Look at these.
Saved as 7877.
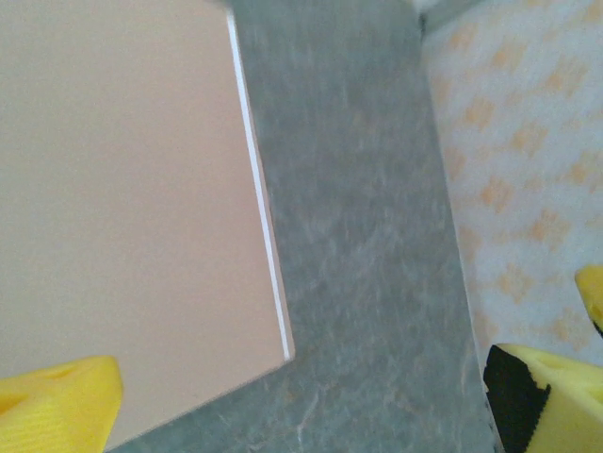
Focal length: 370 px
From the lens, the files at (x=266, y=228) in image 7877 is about 31 cm away.
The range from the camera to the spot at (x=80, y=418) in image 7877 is 8 cm.
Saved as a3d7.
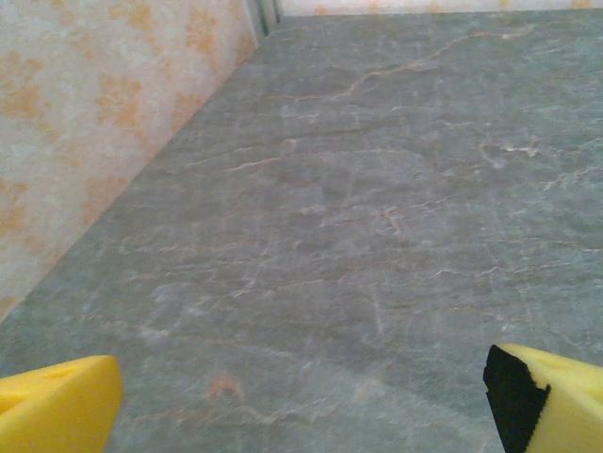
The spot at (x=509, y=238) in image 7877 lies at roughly 56 cm from the camera.
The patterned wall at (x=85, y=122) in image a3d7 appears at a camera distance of 32 cm.
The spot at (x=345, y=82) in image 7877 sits 43 cm from the camera.
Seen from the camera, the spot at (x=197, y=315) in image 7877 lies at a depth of 25 cm.
